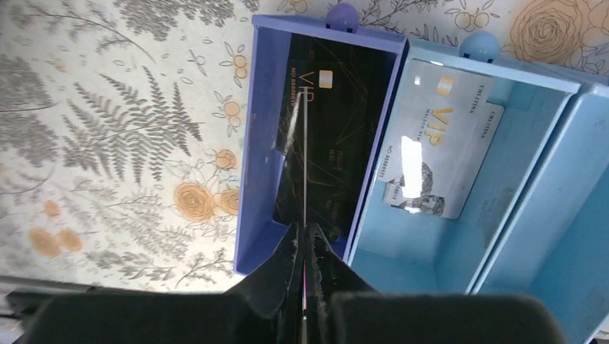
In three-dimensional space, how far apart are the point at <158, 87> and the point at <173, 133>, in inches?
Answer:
~1.5 inches
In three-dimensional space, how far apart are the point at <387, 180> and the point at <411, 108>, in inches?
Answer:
~2.2 inches
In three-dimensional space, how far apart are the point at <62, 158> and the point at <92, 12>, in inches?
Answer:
~5.8 inches
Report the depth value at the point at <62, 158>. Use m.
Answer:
~0.350 metres
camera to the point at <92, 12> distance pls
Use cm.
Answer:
~28.2 centimetres
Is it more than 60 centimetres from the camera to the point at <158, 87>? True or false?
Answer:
False
